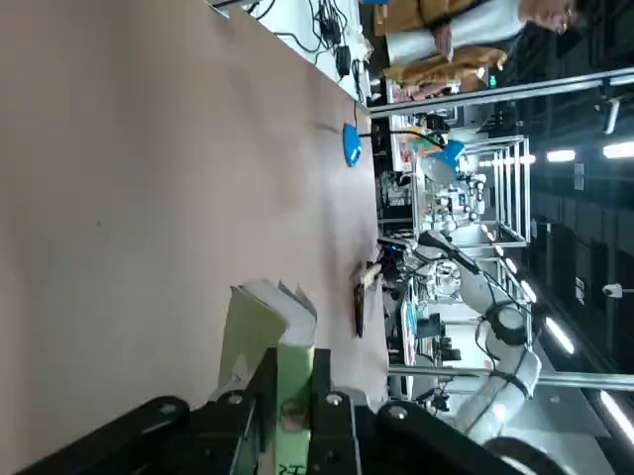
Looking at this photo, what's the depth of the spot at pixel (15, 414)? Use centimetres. approx. 26.1 cm
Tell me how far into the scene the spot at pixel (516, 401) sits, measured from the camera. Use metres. approx. 1.069 m
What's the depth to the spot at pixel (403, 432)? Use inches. approx. 3.7 in
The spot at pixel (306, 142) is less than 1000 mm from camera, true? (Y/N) Y
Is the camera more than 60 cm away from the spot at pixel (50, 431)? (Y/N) N
